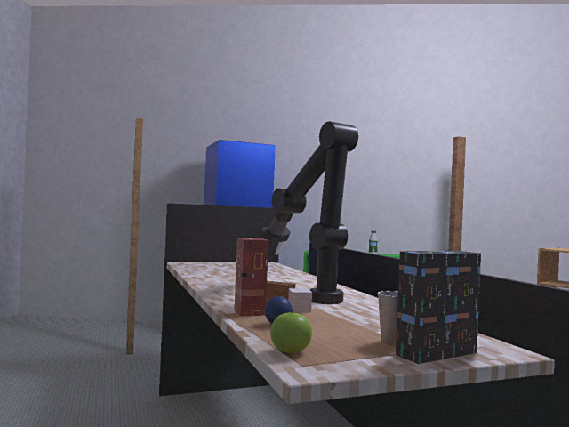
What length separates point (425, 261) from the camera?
882mm

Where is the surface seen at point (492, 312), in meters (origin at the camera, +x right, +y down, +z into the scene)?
(0.591, 0.281, 1.348)

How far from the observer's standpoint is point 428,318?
88.9cm

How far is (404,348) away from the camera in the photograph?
911 millimetres

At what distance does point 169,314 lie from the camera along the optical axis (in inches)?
94.08

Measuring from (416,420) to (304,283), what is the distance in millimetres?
620

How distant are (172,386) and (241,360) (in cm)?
35.8

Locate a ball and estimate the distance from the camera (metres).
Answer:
(276, 308), 1.117 metres

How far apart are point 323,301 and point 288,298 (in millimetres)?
136

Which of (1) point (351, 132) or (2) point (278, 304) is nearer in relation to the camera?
(2) point (278, 304)

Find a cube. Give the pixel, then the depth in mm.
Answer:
(300,300), 1296 mm

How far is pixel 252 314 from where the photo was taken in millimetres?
1237

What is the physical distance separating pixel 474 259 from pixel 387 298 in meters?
0.191

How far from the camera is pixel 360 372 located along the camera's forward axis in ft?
2.705

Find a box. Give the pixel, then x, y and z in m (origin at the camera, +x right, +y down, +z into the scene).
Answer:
(251,277), at (-0.084, 0.161, 1.234)

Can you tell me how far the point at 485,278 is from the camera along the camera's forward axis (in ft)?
4.526

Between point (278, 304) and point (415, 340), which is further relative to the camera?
point (278, 304)

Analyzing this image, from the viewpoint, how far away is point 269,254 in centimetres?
255.4

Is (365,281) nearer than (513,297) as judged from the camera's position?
No

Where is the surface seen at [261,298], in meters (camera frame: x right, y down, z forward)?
(-0.057, 0.218, 1.244)
